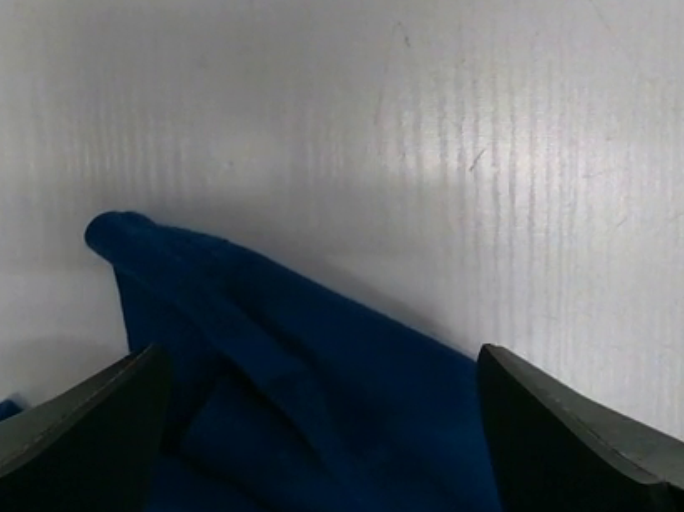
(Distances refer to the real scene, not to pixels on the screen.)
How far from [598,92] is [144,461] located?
13.6 cm

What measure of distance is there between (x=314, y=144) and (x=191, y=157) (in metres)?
0.031

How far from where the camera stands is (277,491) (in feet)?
0.565

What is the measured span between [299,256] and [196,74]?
0.051m

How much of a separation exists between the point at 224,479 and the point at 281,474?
0.052 ft

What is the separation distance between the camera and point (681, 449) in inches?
3.44

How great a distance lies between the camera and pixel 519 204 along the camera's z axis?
16.8 cm

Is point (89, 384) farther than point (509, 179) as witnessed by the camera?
No

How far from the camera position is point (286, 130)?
16.3cm

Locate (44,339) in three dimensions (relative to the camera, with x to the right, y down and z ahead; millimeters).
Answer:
(-79, 22, 171)

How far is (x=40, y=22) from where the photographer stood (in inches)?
6.21

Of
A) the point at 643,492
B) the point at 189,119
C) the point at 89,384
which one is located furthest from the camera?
the point at 189,119

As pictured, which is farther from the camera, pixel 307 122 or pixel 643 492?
pixel 307 122

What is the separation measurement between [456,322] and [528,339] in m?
0.020

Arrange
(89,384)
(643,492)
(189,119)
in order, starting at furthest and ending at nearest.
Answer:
(189,119), (89,384), (643,492)

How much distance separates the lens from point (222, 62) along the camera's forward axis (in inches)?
6.30

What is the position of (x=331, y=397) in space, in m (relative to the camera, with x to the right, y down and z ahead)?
(-0.003, 0.037, 0.168)

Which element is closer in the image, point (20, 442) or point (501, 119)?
point (20, 442)

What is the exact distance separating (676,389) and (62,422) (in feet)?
0.515

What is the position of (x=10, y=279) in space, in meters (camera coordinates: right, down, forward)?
(-0.086, 0.006, 0.168)

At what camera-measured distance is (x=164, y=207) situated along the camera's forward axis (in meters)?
0.165

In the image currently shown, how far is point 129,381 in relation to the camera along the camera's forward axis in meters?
0.121

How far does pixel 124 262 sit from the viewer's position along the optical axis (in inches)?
6.42
